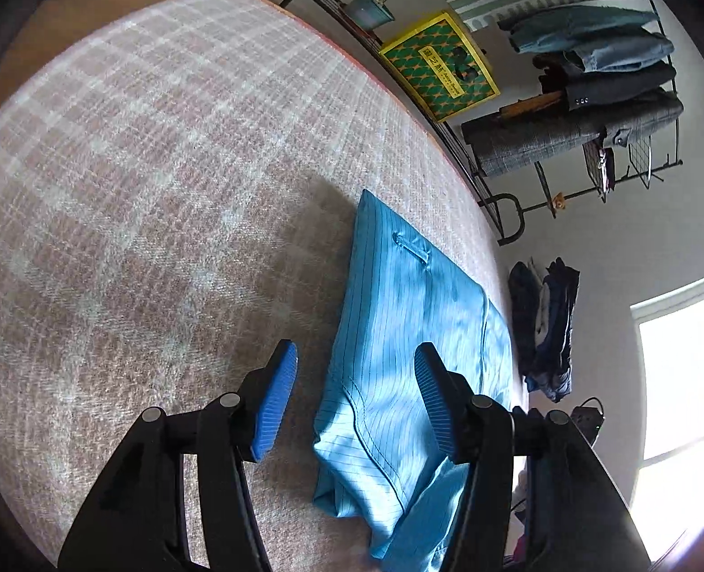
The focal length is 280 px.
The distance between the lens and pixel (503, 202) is 137.9cm.
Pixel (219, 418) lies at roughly 6.7cm from the camera.
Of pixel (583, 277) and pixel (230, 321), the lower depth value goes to pixel (230, 321).
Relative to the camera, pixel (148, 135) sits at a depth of 11.4cm.
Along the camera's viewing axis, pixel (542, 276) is 61.6cm out.
